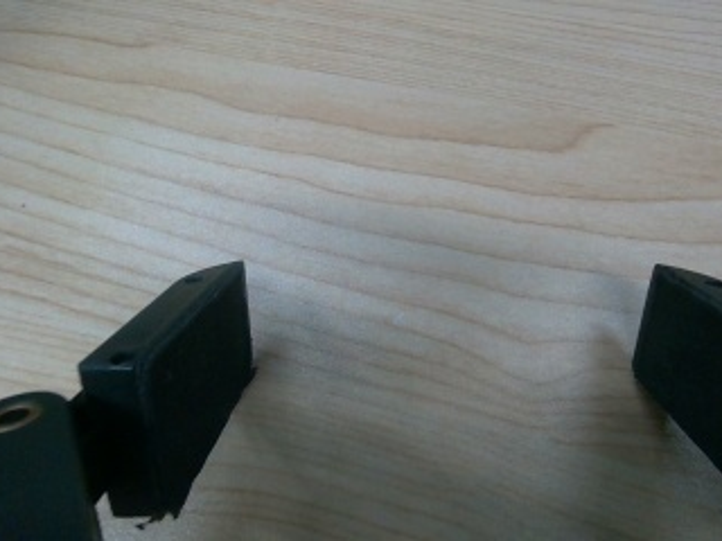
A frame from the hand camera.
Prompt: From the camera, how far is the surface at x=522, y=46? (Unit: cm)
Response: 14.4 centimeters

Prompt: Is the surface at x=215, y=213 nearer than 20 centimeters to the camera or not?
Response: yes

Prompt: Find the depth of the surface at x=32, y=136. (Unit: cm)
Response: 13.8 centimeters

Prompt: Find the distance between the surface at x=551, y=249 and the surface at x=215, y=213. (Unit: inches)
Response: 3.2 inches

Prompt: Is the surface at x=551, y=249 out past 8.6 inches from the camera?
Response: no

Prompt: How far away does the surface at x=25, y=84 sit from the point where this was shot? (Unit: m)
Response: 0.148 meters

